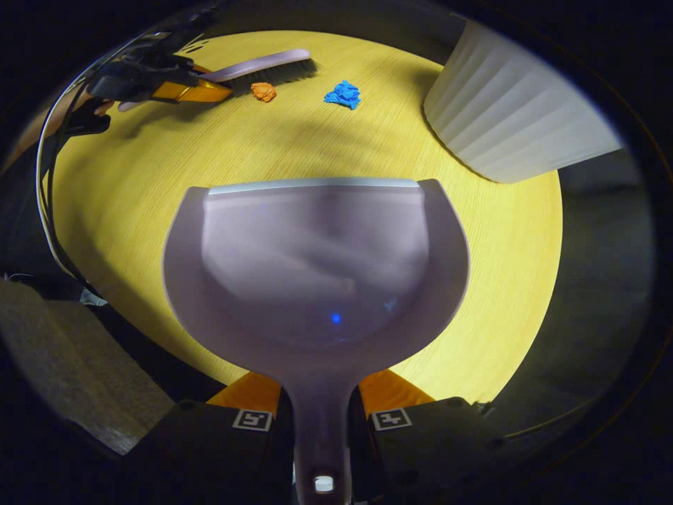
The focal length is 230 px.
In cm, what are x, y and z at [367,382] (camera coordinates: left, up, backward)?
(-1.8, -7.7, -9.8)

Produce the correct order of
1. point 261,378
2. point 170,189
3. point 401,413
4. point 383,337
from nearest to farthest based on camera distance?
point 401,413, point 261,378, point 383,337, point 170,189

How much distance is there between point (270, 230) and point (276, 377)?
12.4 centimetres

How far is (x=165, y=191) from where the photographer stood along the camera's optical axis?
199 millimetres

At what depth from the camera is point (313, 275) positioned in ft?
0.56

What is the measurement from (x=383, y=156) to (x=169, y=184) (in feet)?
0.83

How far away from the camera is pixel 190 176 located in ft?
0.67

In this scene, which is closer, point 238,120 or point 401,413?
point 401,413

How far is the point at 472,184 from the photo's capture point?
0.779 ft

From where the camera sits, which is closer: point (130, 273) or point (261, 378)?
point (261, 378)

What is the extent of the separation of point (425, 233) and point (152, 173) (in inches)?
12.67

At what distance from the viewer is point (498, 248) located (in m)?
0.23

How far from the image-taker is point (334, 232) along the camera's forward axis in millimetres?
176

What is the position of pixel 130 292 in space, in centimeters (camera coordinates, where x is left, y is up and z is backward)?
(25.2, -5.5, -18.3)

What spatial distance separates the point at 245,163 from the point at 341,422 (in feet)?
0.83

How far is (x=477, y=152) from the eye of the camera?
190 millimetres

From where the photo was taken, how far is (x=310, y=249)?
17.4 centimetres

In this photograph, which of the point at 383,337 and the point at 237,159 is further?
the point at 237,159

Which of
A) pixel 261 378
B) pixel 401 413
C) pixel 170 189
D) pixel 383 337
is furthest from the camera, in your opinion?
pixel 170 189

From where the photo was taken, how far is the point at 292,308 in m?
0.16

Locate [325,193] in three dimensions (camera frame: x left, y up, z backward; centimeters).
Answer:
(0.8, 5.4, -17.5)

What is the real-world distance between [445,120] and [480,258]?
186 mm

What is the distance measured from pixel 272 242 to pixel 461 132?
23.7cm
